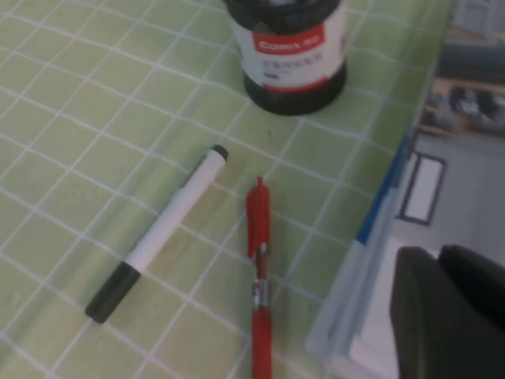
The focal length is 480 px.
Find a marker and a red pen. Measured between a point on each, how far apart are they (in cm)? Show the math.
Marker: at (130, 268), depth ≈ 30.7 cm
Red pen: at (258, 197), depth ≈ 32.8 cm
Difference in the image plane ≈ 9.4 cm
Depth difference = 32.8 − 30.7 = 2.1 cm
Distance = √(difference in the image plane² + depth difference²) = √(9.4² + 2.1²) = 9.6 cm
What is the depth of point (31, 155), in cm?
38.9
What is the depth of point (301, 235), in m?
0.317
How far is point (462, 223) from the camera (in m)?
0.240
